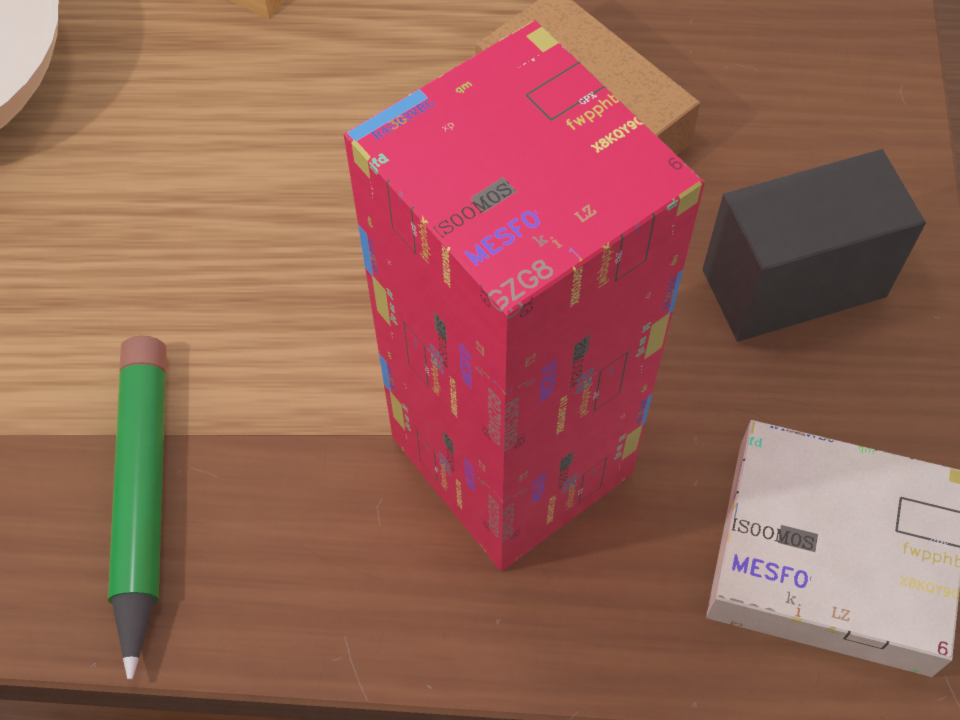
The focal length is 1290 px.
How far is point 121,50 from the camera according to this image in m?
0.621

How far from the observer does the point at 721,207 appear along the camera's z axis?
516 millimetres

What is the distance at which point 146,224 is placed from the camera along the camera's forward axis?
1.882ft

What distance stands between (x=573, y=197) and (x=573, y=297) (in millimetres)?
26

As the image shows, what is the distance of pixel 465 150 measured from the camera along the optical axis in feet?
1.131

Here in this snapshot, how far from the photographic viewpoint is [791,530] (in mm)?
478

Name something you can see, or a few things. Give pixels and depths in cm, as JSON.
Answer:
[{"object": "marker", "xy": [137, 492], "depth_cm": 49.4}]

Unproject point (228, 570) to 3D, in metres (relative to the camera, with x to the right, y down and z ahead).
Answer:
(-0.097, 0.081, 0.498)

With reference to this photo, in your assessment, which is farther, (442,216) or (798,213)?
(798,213)

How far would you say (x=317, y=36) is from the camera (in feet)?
2.048

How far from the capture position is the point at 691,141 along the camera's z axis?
0.589 meters

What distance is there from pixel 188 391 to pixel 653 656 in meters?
0.216

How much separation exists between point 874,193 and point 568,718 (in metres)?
0.235

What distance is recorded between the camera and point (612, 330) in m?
0.378

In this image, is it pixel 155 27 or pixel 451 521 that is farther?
pixel 155 27

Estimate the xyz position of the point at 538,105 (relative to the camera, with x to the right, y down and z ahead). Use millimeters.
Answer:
(16, -69, 352)

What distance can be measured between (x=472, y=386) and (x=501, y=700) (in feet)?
0.488

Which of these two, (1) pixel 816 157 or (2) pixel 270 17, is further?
(2) pixel 270 17
